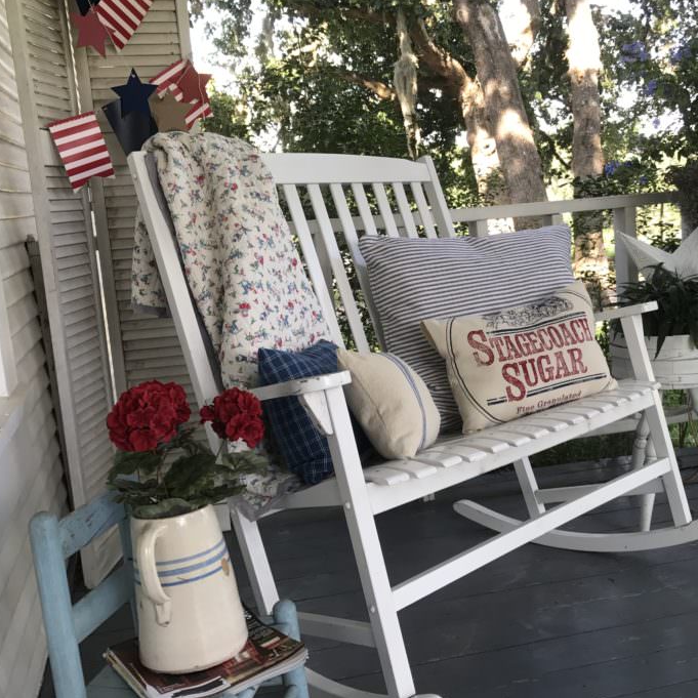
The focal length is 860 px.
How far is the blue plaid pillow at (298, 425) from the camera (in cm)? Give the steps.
Endpoints: (270, 349), (318, 483)
Real span ≈ 28.7 cm
Span in pixels = √((318 - 270)² + (483 - 349)²) = 142 px
Depth = focal length × real span / span in pixels = 860 × 28.7 / 142 = 173.8 cm
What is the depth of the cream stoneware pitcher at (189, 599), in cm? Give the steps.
Endpoints: (192, 511), (192, 673)
Real span ≈ 23.8 cm
Span in pixels = 673 - 511 = 162 px
Depth = focal length × real span / span in pixels = 860 × 23.8 / 162 = 126.3 cm
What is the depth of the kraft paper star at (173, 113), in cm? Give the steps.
Endpoints: (150, 107), (191, 107)
Real span ≈ 11.3 cm
Span in pixels = 191 - 150 = 41 px
Depth = focal length × real span / span in pixels = 860 × 11.3 / 41 = 237.0 cm
